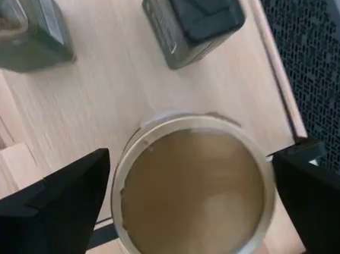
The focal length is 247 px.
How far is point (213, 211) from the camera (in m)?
0.089
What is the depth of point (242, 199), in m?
0.090
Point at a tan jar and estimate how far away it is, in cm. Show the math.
Pixel: (192, 185)
Edges: (112, 183), (274, 183)
Span in the image = 274 - 112 = 162 px
Real span ≈ 6.0 cm
Distance = focal length × real span / span in the image = 247 × 6.0 / 162 = 9.1 cm
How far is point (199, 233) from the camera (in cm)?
8.9
